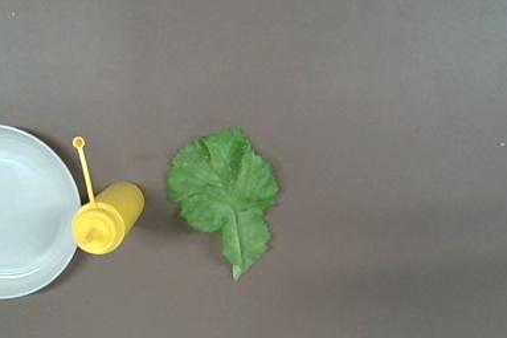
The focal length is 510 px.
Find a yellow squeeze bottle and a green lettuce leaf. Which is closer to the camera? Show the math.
Yellow squeeze bottle: pixel (101, 223), depth: about 43.8 cm
Green lettuce leaf: pixel (223, 186), depth: about 56.8 cm
Comparison: 43.8 < 56.8
Closer to the camera: yellow squeeze bottle
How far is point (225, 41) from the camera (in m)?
0.56
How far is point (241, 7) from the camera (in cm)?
55.4
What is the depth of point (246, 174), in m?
0.56
